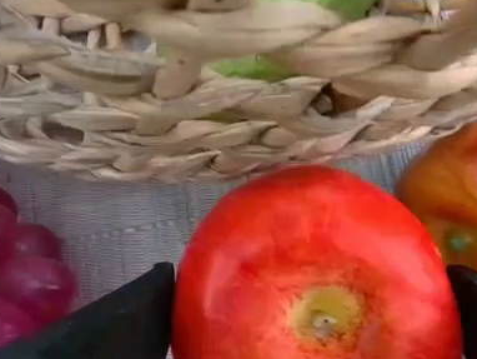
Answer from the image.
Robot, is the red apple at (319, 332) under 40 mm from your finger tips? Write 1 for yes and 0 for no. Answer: 1
